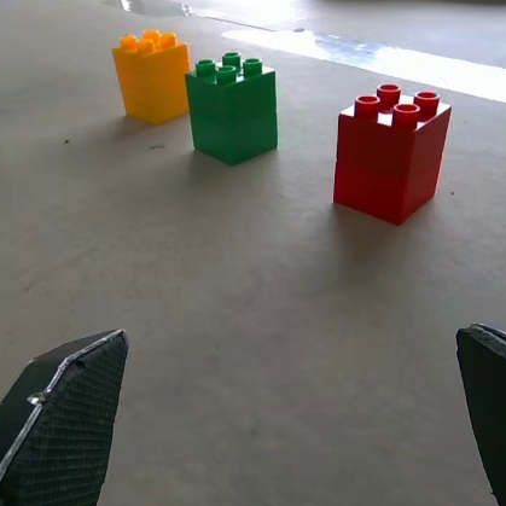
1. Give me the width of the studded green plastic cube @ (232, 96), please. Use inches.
~1.7 inches
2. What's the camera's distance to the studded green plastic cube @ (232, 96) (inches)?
~8.6 inches
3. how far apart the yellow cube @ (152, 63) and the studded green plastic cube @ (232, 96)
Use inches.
~2.9 inches
